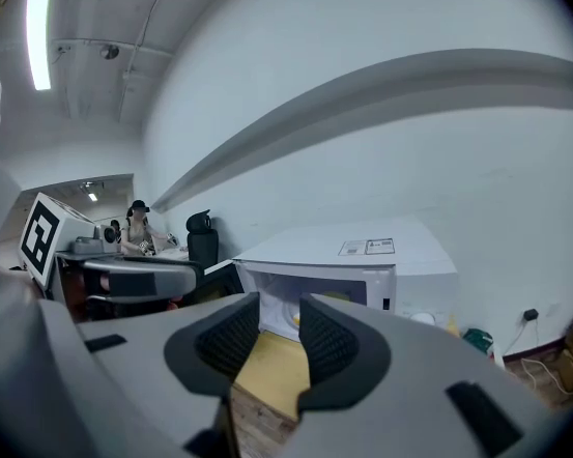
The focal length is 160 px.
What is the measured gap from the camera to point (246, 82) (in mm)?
587

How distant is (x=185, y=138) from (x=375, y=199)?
1.383 m

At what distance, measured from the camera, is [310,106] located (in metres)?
0.577

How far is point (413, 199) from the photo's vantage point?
51.2cm

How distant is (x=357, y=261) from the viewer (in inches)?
9.11

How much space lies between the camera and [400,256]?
20.5 centimetres

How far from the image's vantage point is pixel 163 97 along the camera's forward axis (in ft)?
3.855

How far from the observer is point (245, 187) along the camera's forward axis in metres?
0.971

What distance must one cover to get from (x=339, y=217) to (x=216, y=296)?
581 mm

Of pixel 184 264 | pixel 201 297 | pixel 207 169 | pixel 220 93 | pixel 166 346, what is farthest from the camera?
pixel 207 169

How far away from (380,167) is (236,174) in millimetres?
853

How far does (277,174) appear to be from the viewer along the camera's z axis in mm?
821

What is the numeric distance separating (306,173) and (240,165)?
47.8 cm

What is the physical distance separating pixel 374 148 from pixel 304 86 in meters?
0.373

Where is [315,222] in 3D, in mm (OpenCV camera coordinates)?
(143, -32, 763)

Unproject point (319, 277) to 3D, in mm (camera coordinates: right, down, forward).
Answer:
(59, 86, 272)

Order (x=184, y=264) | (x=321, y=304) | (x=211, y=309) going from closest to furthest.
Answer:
(x=211, y=309), (x=321, y=304), (x=184, y=264)

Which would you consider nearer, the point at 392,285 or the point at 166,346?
the point at 166,346

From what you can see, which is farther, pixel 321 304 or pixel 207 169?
pixel 207 169

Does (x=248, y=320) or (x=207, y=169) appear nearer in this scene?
(x=248, y=320)

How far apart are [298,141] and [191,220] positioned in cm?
108.4

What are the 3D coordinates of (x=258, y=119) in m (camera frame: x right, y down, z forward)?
(-0.124, -0.503, 0.614)

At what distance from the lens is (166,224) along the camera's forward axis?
214.4cm
